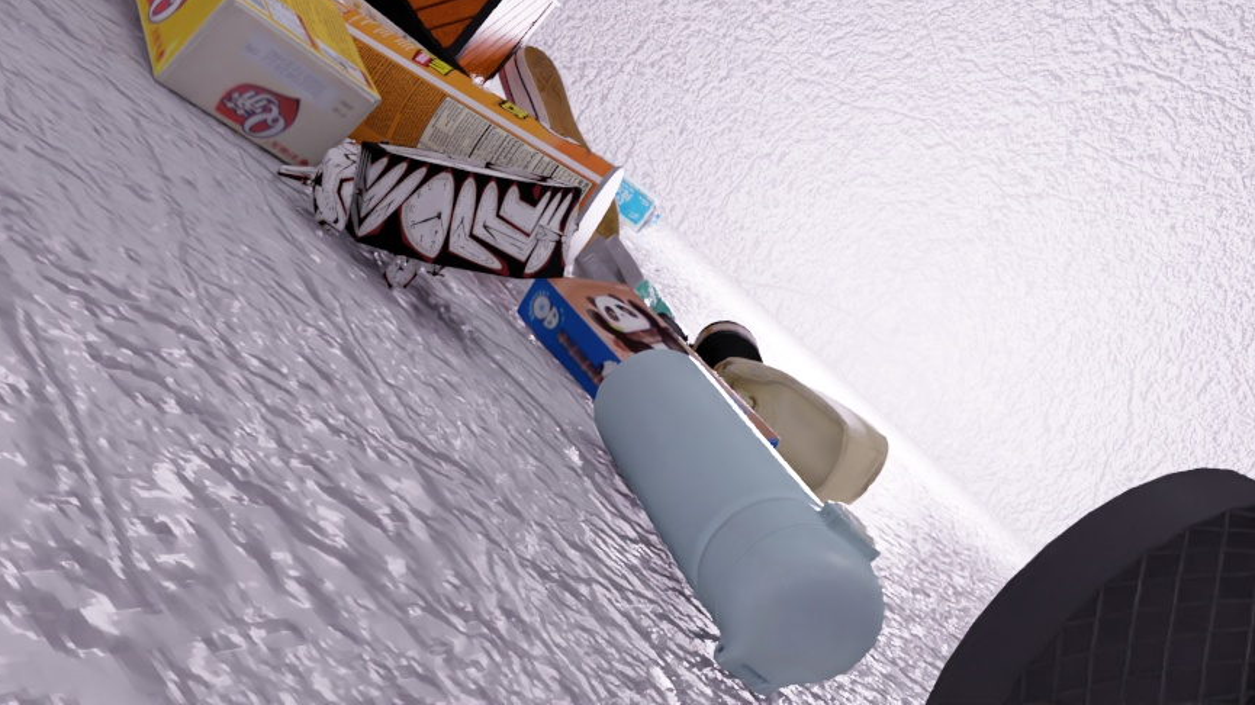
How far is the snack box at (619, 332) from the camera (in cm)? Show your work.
Edge pixels: (520, 302), (779, 441)
Real size across the view ≈ 17.4 cm
Apparent size = √((779 - 520)² + (441 - 302)²) = 294 px
Focal length ≈ 1330 px
Depth = focal length × real size / apparent size = 1330 × 17.4 / 294 = 78.7 cm
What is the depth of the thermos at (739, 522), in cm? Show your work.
Edge pixels: (662, 350), (835, 677)
Real size across the view ≈ 16.5 cm
Apparent size = √((835 - 662)² + (677 - 350)²) = 370 px
Depth = focal length × real size / apparent size = 1330 × 16.5 / 370 = 59.3 cm
